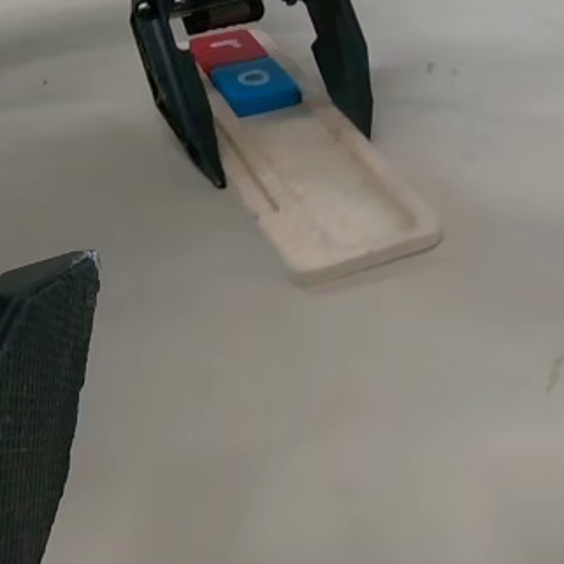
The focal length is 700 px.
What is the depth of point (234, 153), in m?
0.273
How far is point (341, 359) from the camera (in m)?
0.194
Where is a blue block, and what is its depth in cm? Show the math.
Location: (257, 86)
Endpoints: (222, 93), (291, 78)
Size in the image = sqrt((291 - 222)**2 + (93 - 78)**2) = 71 px
Real size ~ 3.2 cm
Depth = focal length * real size / size in the image = 700 * 3.2 / 71 = 31.5 cm
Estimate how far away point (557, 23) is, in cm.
38.8
